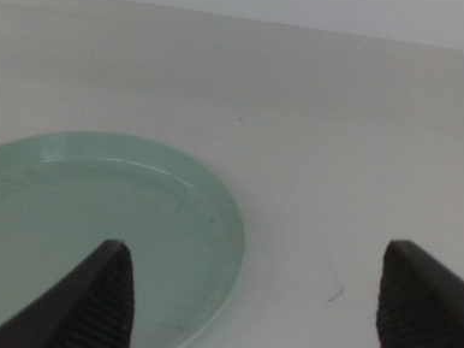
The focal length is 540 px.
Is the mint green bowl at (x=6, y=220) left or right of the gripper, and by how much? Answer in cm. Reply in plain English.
Laterally, the mint green bowl at (x=6, y=220) lies away from the gripper tips by 14.0 centimetres to the left.
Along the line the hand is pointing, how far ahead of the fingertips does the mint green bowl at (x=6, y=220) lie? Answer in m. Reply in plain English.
To be level with the mint green bowl at (x=6, y=220), the gripper must still advance 0.183 metres.
